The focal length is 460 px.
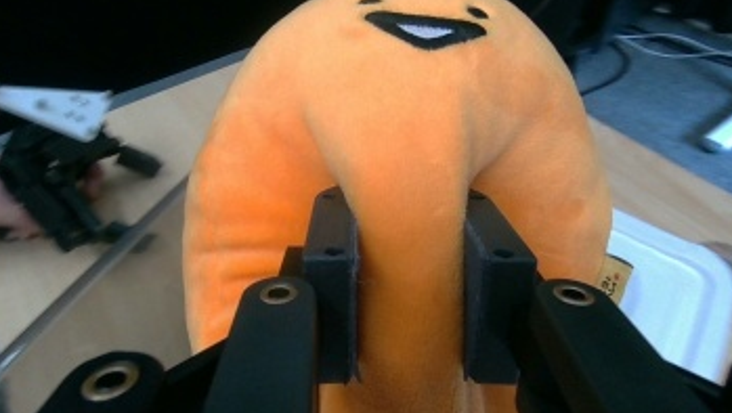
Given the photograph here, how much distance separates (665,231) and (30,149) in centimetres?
52.9

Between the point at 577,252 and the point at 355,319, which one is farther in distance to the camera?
the point at 577,252

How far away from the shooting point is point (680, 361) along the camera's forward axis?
334mm

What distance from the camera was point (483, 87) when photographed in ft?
0.31

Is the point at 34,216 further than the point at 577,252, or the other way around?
the point at 34,216

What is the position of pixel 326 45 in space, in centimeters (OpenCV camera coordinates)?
(-0.8, -3.4, 9.6)

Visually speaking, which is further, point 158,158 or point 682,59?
point 682,59

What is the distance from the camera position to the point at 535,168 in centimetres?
11.2

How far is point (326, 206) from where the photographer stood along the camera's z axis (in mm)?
94

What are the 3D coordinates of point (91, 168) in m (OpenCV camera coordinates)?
(-0.249, -0.034, 0.404)

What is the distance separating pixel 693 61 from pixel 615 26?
33.5cm

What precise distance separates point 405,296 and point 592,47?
5.695 ft

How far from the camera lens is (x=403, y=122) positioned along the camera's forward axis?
0.09 m

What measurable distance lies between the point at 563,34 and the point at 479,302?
158.5 cm

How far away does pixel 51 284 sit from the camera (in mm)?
373

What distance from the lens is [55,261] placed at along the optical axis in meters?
0.39

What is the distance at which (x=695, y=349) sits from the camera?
1.115 feet

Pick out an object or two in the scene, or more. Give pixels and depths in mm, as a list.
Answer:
- orange plush toy (414, 131): 87 mm
